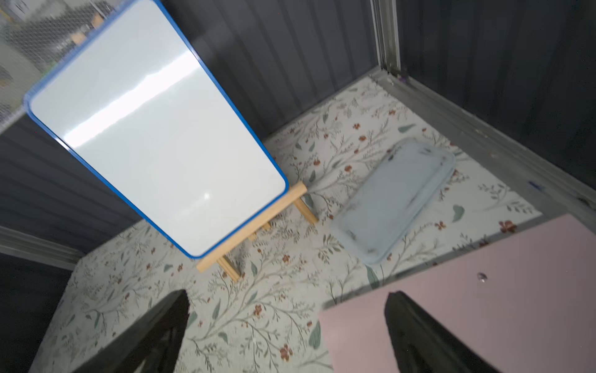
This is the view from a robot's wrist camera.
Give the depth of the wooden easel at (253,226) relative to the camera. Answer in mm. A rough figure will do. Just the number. 335
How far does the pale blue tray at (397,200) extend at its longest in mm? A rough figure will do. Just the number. 205
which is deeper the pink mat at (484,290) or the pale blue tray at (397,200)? pale blue tray
